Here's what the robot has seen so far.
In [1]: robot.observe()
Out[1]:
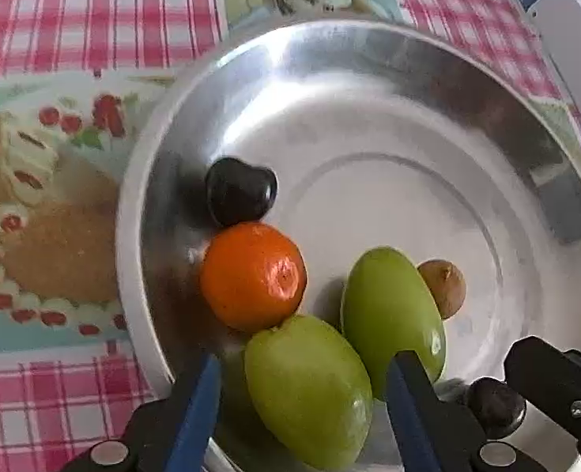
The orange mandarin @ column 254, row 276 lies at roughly 16 centimetres from the camera.
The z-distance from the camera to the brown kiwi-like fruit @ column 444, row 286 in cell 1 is 19 centimetres.
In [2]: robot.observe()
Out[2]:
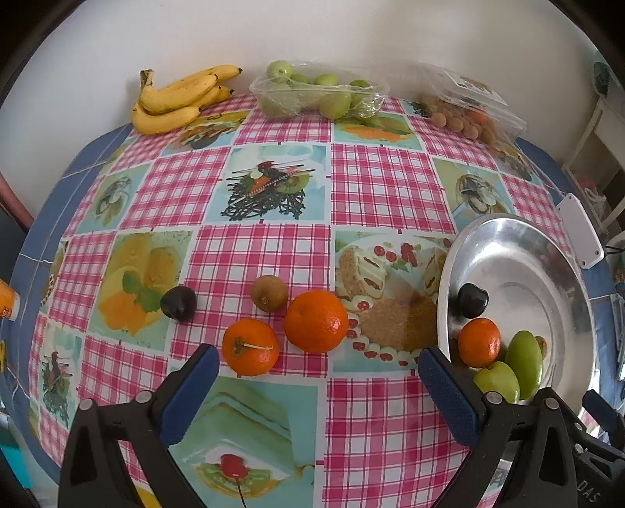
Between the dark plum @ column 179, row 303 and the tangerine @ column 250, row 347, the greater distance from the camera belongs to the dark plum.
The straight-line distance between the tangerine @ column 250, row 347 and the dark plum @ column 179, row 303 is 7 centimetres.
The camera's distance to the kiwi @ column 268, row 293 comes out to 16 centimetres.
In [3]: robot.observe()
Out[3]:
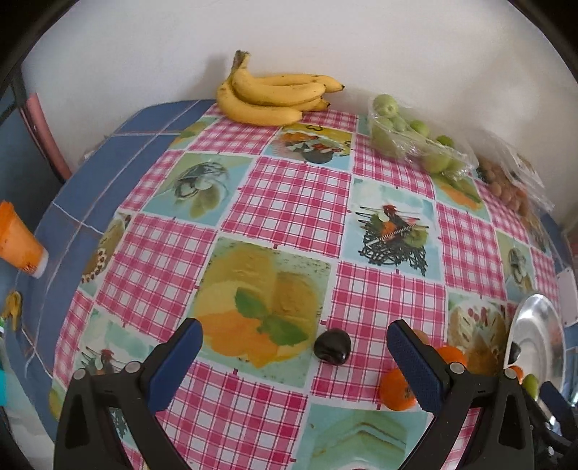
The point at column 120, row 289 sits 18 centimetres from the camera.
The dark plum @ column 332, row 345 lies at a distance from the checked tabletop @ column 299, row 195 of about 16 centimetres.
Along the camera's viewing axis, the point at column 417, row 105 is 30 centimetres out.
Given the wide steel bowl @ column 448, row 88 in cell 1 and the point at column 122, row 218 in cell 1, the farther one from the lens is the wide steel bowl @ column 448, row 88 in cell 1.
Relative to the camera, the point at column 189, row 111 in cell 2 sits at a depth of 28 centimetres.
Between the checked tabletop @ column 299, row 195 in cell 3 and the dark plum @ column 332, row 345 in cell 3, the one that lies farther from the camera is the checked tabletop.
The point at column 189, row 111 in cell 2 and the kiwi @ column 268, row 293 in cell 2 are 35 centimetres apart.
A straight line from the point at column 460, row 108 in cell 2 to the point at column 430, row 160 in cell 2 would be 19 centimetres long.
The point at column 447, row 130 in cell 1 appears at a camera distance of 24 centimetres.
